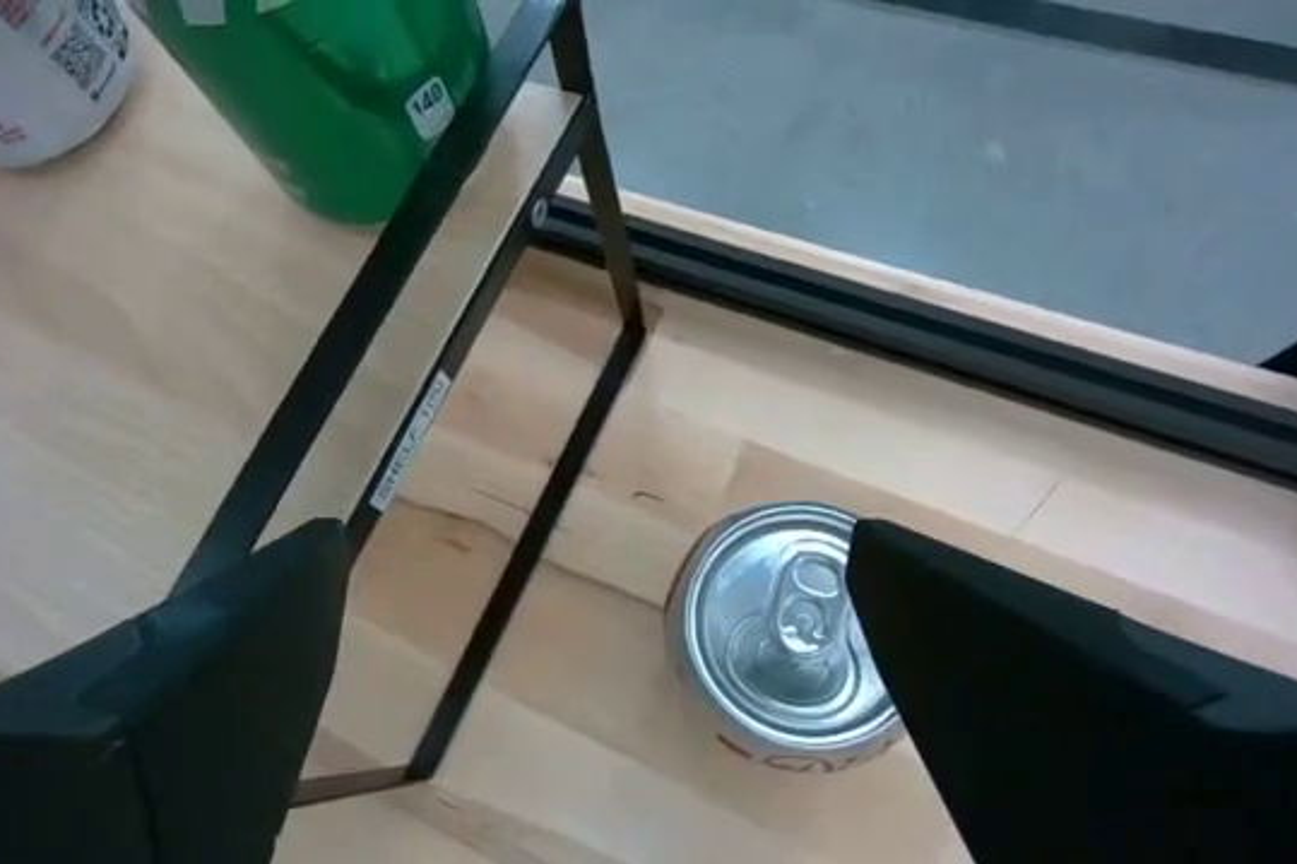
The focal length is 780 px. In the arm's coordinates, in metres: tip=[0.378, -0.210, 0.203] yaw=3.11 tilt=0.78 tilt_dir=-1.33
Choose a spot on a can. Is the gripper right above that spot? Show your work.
Can: at (788, 624)
Where the gripper would land: (677, 633)
Error right in the picture ≈ 0.026 m
Error up in the picture ≈ 0.002 m
Picture right, in the arm's axes = (cos(yaw), sin(yaw)) = (cos(3.11), sin(3.11)) = (-1.000, 0.032)
Picture up, in the arm's axes = (-sin(yaw), cos(yaw)) = (-0.032, -1.000)
Move = error right · picture right + error up · picture up = 0.026 · (-1.000, 0.032) + 0.002 · (-0.032, -1.000) = (-0.026, -0.001) m
Goal = tip + move = (0.378, -0.210) + (-0.026, -0.001) = (0.352, -0.211) m
Distance to move = √((-0.026)² + (-0.001)²) = 0.026 m
Lined up (within 0.02 m)? 0.026 ≥ 0.02, so no
